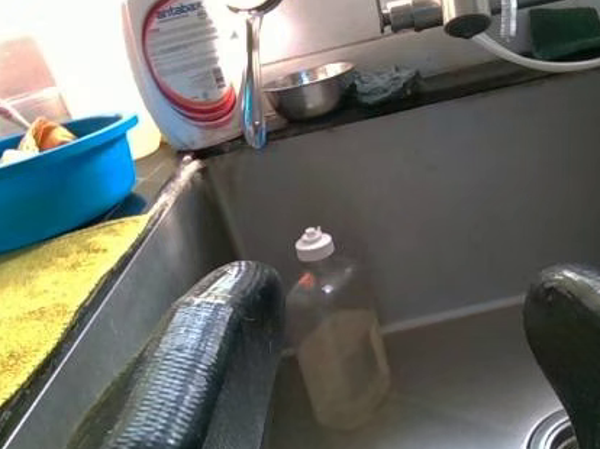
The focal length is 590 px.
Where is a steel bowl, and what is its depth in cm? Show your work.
Position in the image: (307, 93)
Edge pixels: (271, 103), (351, 83)
Size in pixels = sqrt((351 - 271)**2 + (103 - 83)**2) = 82 px
True size ~ 7.1 cm
Depth = focal length * true size / size in pixels = 590 * 7.1 / 82 = 51.1 cm
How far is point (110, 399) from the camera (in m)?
0.062
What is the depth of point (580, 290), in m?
0.086
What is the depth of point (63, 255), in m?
0.338
